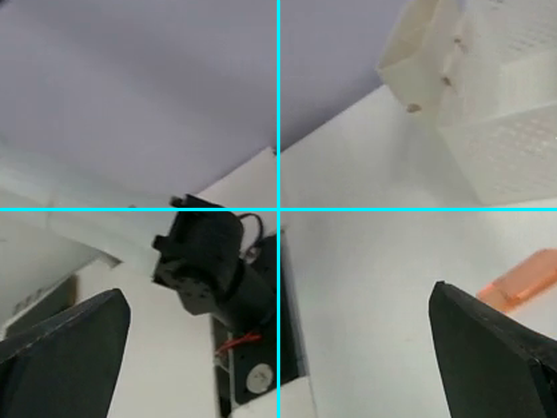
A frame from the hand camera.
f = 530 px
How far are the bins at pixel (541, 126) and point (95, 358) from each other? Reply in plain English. Roughly 35.3 cm in a straight line.
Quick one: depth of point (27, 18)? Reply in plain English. I'd say 63.7 cm.
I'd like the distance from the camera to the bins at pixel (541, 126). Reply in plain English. The bins at pixel (541, 126) sits about 37.4 cm away.
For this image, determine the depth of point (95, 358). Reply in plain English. Estimated at 12.5 cm.
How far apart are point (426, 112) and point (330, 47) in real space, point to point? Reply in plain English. 29.3 cm or so.
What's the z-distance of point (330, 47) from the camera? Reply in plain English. The camera is 69.1 cm from point (330, 47).
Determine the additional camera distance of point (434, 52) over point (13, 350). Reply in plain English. Point (434, 52) is 32.8 cm farther back.
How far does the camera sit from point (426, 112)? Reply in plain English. Looks like 43.4 cm.
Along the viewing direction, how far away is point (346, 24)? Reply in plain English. That's 67.3 cm.
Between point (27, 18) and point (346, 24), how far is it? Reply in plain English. My estimate is 38.4 cm.
